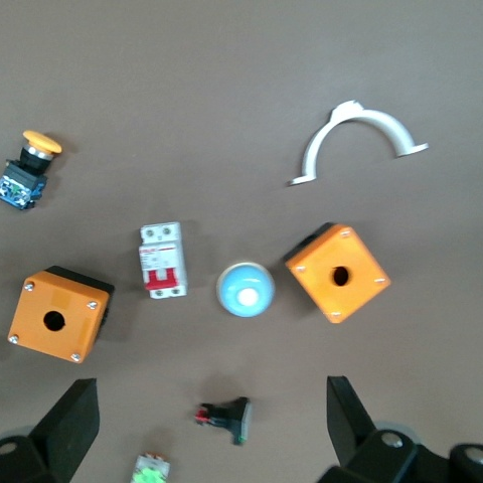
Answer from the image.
- sideways alignment to the blue dome near (246,286): 0.022 metres to the right
- the orange box near (334,267) vert. offset from the gripper axis, wrist cam: 0.008 metres up
- end effector approach offset of the blue dome near (246,286): 0.254 metres
- distance from fingertips to the circuit breaker near (160,251): 0.234 metres
